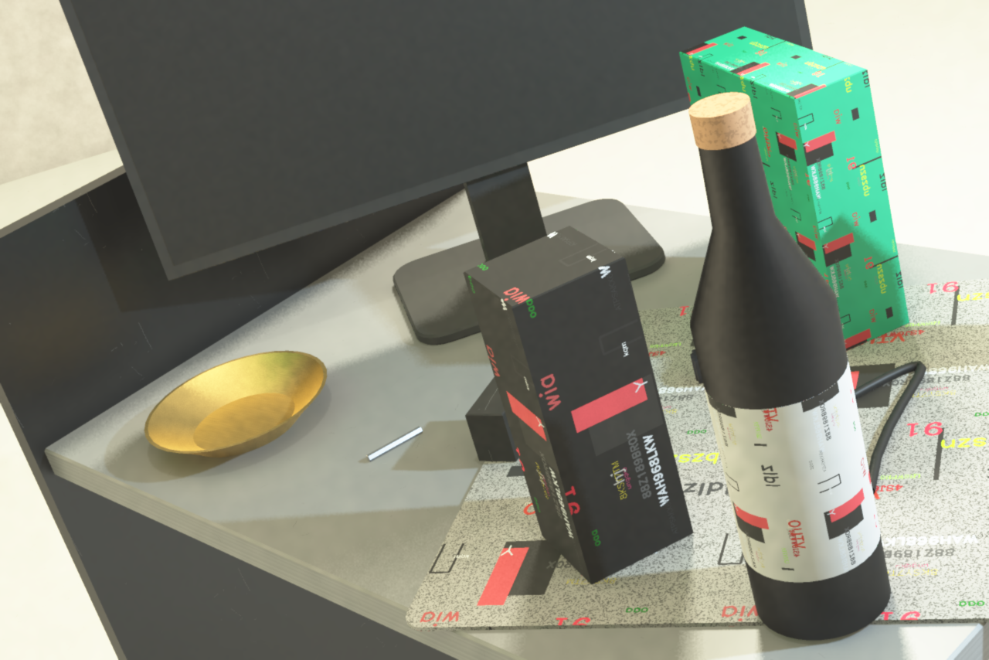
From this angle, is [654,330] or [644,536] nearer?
[644,536]

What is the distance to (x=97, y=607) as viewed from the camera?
1.428m

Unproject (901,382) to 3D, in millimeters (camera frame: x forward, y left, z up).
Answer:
(1094, -274, -36)

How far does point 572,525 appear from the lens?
3.174ft

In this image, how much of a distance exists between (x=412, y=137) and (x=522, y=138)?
94 millimetres

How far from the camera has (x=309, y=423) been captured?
127.1 centimetres

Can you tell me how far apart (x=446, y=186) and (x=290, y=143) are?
0.136m

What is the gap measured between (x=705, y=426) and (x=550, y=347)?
0.752 ft

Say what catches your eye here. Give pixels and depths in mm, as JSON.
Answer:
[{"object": "monitor", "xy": [386, 117], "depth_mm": 1327}, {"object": "box", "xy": [817, 165], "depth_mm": 1087}]

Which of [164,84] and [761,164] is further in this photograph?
[164,84]

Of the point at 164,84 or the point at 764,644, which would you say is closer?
the point at 764,644

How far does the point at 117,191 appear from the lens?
1362 mm

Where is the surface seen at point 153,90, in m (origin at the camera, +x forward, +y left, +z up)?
(1.278, 0.269, 0.189)

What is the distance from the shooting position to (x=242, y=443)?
121.9 cm

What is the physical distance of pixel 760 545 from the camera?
87.2 centimetres

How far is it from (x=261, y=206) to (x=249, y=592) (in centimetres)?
39.9

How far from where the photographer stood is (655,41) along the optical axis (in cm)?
135.0

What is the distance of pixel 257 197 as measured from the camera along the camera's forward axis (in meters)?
1.331
